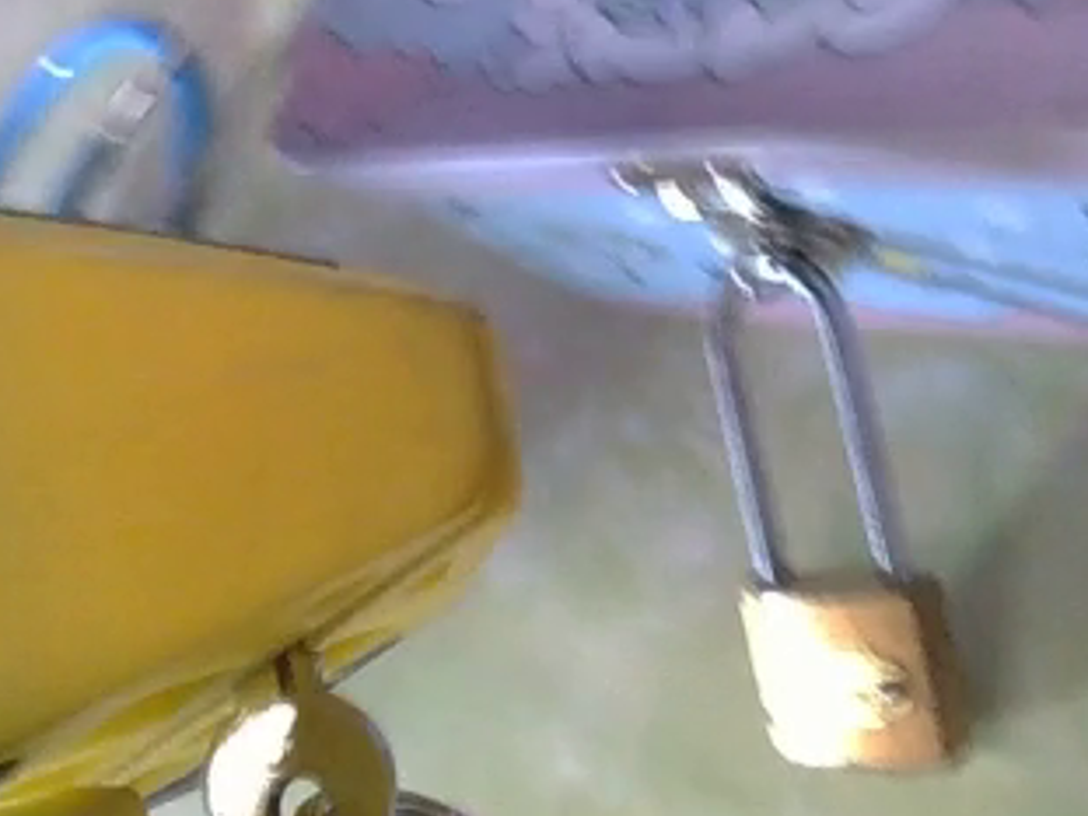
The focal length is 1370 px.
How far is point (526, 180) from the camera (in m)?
0.19
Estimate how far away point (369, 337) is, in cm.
8.8
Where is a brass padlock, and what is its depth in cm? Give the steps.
Pixel: (851, 653)
Edge pixels: (758, 251), (879, 770)
Span in pixels = √((879 − 758)² + (770 − 251)²) = 533 px
True span ≈ 7.3 cm
Distance = focal length × true span ÷ span in pixels = 1370 × 7.3 ÷ 533 = 18.8 cm
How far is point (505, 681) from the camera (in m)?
0.25
